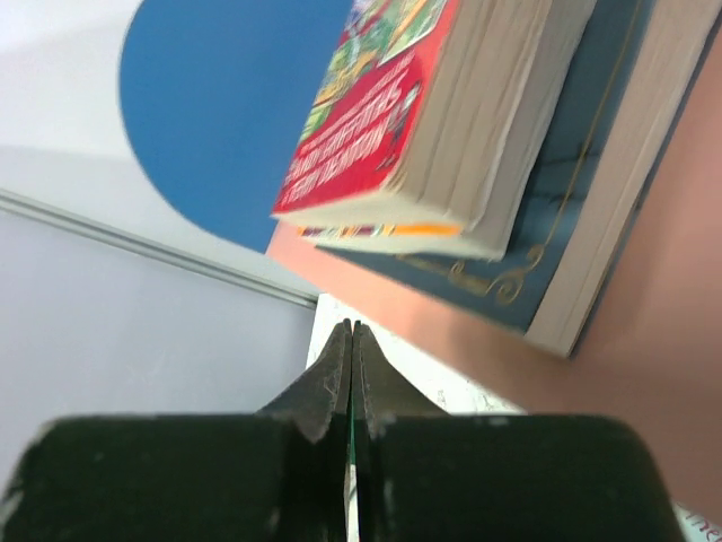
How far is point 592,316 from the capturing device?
12.1cm

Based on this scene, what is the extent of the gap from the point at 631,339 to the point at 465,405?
22.27 inches

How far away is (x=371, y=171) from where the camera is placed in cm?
11.7

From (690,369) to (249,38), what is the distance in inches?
11.98

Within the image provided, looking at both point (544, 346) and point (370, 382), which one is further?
point (544, 346)

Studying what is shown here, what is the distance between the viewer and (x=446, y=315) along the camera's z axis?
16.4cm

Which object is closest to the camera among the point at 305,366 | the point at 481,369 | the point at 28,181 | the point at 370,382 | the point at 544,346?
the point at 370,382

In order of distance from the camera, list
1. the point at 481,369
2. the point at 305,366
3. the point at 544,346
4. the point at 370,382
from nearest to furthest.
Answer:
1. the point at 370,382
2. the point at 544,346
3. the point at 481,369
4. the point at 305,366

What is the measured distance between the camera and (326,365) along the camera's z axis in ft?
0.344

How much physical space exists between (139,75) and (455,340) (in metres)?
0.256

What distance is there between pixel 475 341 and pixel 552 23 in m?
0.097

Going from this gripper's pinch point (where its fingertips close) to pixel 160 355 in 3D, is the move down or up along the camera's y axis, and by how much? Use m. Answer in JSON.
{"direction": "down", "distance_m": 0.150}

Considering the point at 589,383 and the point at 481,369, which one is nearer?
the point at 589,383

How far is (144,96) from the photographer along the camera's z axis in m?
0.278

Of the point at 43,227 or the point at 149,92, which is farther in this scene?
the point at 43,227

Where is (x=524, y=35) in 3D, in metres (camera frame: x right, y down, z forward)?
(0.043, -0.062, 0.114)

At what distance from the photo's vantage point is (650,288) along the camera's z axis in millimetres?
112

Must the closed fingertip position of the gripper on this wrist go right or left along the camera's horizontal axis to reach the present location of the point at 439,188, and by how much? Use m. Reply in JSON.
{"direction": "right", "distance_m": 0.022}

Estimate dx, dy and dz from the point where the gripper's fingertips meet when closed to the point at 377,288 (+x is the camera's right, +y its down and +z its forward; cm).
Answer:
(1.0, -1.3, 5.3)

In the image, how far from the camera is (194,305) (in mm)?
962

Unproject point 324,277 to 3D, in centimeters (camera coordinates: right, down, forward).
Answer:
(-1.9, 0.3, 24.4)

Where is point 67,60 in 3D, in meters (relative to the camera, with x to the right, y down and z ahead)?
(-0.303, -0.220, 0.453)

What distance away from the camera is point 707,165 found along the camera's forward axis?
11.0 centimetres

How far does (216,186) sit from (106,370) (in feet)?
2.306

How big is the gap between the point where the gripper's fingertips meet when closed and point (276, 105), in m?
0.220

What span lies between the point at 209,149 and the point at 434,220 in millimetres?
230

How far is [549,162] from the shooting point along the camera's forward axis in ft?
0.406
